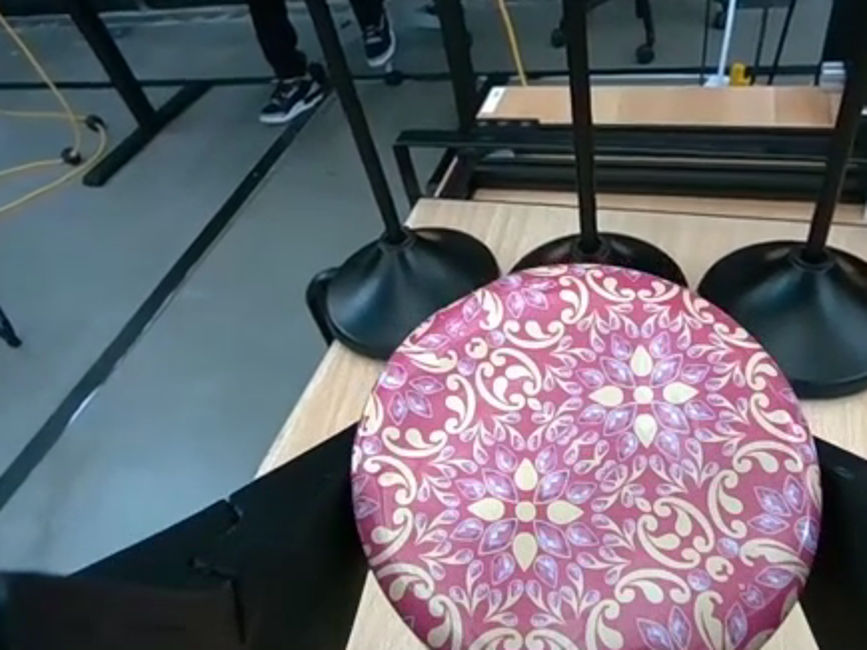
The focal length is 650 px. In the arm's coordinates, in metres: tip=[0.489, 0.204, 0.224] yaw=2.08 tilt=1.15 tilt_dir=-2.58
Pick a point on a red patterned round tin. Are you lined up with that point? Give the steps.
Red patterned round tin: pixel (588, 471)
Going straight down, the gripper lands at: (571, 451)
Error right in the image ≈ 0.002 m
Error up in the image ≈ -0.016 m
Image right, in the arm's axes = (cos(yaw), sin(yaw)) = (cos(2.08), sin(2.08)) = (-0.487, 0.873)
Image up, in the arm's axes = (-sin(yaw), cos(yaw)) = (-0.873, -0.487)
Move = error right × image right + error up × image up = 0.002 × (-0.487, 0.873) + (-0.016) × (-0.873, -0.487) = (0.013, 0.010) m
New position = tip + move = (0.489, 0.204) + (0.013, 0.010) = (0.502, 0.214) m
Length of the move = √(0.013² + 0.010²) = 0.016 m
Lined up (within 0.02 m)? 0.016 < 0.02, so yes
